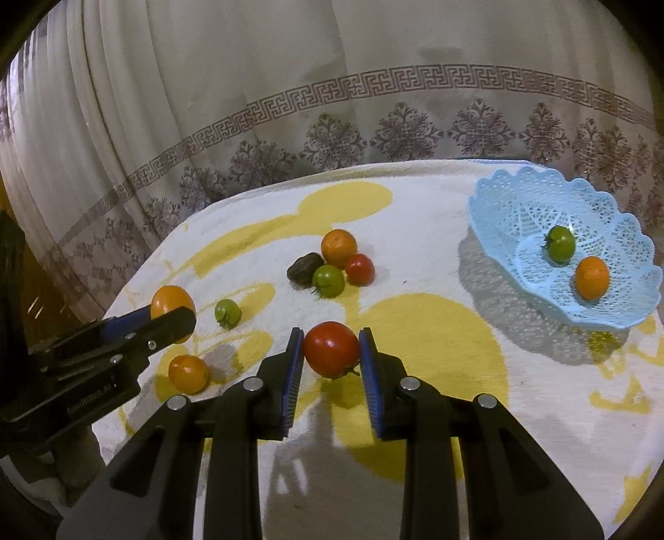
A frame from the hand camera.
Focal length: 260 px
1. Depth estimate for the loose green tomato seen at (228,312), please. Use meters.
~0.240 meters.
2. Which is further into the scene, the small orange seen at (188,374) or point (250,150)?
Point (250,150).
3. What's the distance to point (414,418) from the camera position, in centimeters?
~6.3 centimeters.
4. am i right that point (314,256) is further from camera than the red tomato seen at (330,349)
Yes.
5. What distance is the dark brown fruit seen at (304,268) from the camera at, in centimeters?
~25.2 centimeters.
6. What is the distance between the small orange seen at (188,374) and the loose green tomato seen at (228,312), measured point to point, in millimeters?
~75 millimeters.
